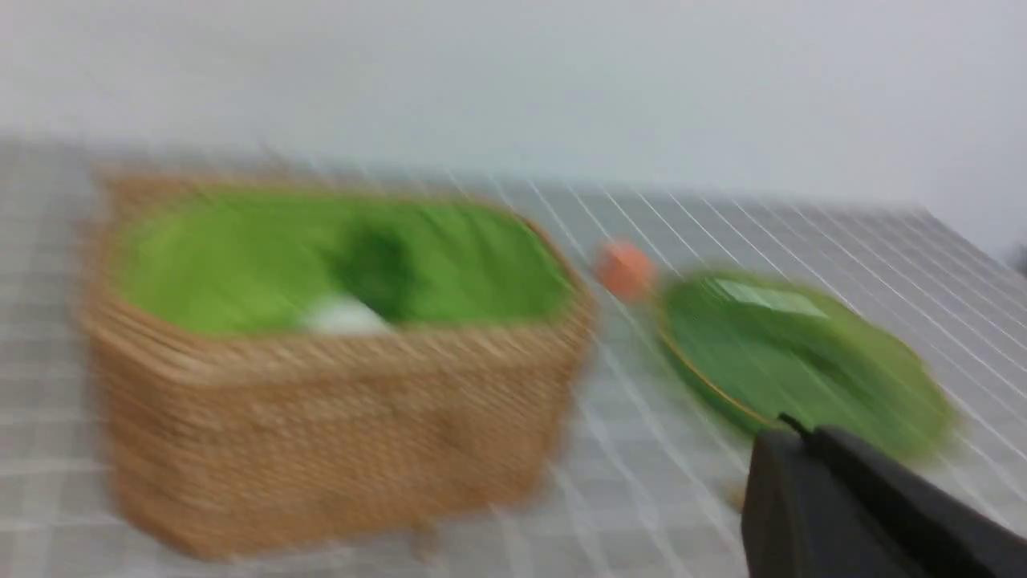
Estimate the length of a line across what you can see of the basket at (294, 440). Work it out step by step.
Actual size ~ 24.0 cm
Opposite edges: (89, 351), (564, 418)
Size in the image = sqrt((564 - 89)**2 + (418 - 351)**2) = 480 px
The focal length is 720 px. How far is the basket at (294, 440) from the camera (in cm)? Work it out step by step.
Depth = focal length * actual size / size in the image = 720 * 24.0 / 480 = 36.0 cm
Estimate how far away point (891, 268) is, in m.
0.943
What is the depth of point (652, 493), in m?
0.496
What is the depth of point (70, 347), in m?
0.493
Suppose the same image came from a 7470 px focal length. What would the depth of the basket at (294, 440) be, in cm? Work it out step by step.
Depth = focal length * actual size / size in the image = 7470 * 24.0 / 480 = 373.5 cm
